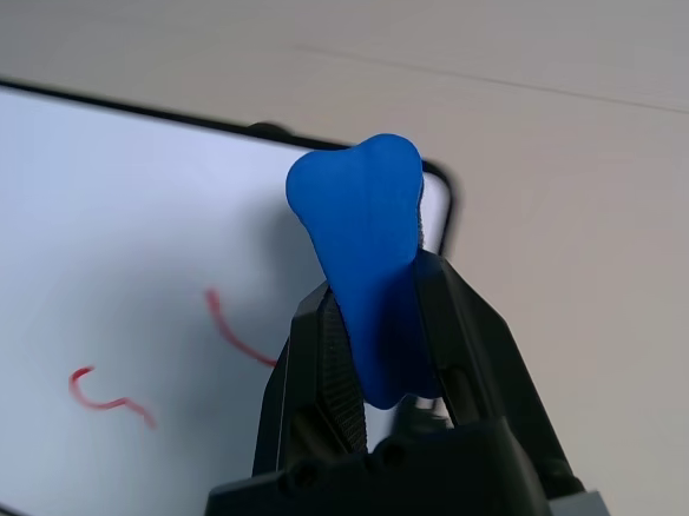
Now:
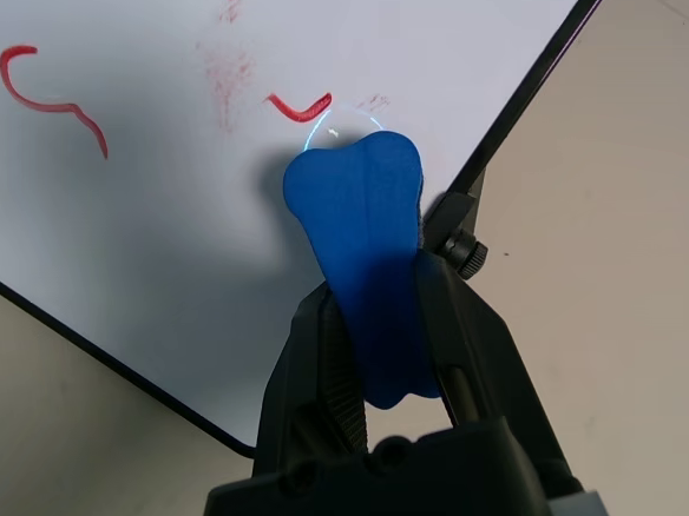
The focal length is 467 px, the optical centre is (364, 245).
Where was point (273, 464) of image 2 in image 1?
on the gripper
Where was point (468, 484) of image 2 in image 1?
on the gripper
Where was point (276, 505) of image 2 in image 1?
on the gripper
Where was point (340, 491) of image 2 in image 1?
on the gripper
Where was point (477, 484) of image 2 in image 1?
on the gripper
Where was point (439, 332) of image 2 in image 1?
on the gripper
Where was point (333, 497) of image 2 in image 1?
on the gripper
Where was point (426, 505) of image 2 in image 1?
on the gripper
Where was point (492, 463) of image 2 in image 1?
on the gripper
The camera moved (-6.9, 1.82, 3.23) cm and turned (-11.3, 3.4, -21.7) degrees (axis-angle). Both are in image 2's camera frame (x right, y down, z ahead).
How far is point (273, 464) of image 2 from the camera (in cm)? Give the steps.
Same point in image 1: it moves with the camera, so can't triangulate
Depth by eye ≈ 7.8 cm
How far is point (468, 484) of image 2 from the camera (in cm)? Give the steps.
Same point in image 1: it moves with the camera, so can't triangulate
Depth by eye ≈ 5.7 cm
